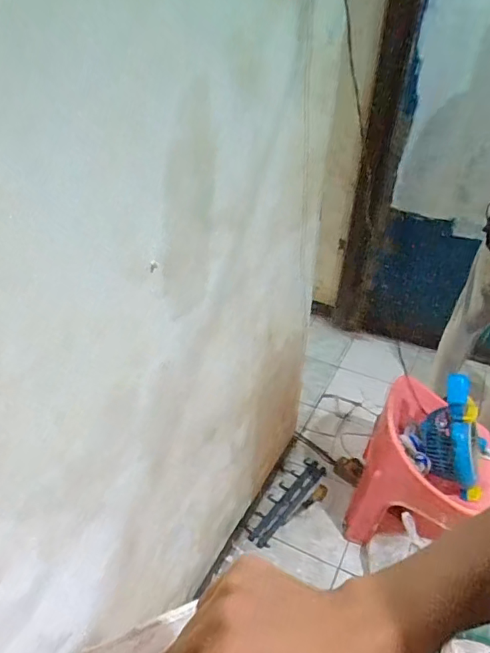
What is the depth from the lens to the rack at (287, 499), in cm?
157.1
